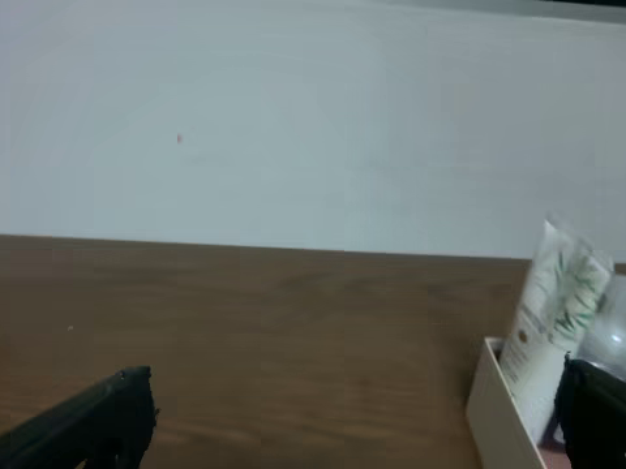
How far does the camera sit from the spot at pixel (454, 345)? About 48.0 cm
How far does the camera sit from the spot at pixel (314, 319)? About 52.1 cm
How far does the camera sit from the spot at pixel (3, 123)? About 61.3 cm
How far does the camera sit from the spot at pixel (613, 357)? About 30.6 cm
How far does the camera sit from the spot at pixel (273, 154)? About 61.4 cm
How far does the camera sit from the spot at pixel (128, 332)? About 49.2 cm
